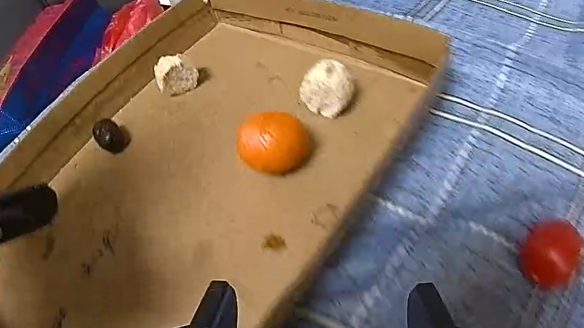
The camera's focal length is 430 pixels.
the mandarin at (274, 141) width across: 3.7 centimeters.
